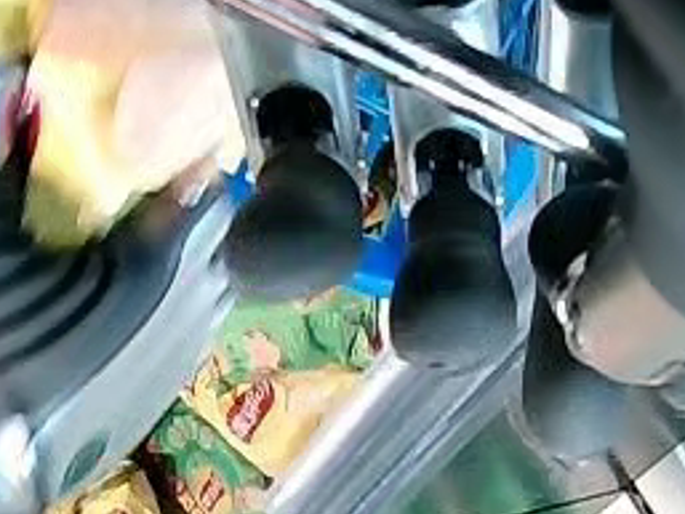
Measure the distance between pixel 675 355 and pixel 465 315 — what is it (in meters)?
0.032

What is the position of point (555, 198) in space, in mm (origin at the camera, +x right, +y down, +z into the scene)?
(31, -9, 122)

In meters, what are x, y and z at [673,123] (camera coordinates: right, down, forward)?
(0.026, -0.011, 0.066)

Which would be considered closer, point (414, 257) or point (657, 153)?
point (657, 153)

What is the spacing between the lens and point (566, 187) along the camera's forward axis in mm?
122

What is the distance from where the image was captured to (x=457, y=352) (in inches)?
4.66

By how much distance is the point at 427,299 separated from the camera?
119mm

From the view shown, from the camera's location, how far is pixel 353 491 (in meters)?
0.372

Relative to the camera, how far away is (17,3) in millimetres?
234

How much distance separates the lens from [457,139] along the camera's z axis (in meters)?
0.140

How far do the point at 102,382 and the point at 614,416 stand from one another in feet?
0.538

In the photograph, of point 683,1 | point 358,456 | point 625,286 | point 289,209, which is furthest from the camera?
point 358,456

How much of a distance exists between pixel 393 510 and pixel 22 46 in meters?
0.242

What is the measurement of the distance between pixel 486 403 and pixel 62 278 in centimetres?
16.7

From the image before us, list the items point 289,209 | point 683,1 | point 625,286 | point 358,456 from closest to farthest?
point 683,1 → point 625,286 → point 289,209 → point 358,456

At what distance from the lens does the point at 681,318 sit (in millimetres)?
85

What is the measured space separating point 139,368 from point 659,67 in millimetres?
207

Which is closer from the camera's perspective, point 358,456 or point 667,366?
point 667,366

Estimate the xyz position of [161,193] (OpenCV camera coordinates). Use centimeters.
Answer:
(-4.8, -1.6, 24.2)

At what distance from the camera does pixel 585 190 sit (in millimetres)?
118

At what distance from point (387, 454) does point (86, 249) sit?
0.552ft

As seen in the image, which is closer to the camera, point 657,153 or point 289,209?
point 657,153

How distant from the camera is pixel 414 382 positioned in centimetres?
32.8
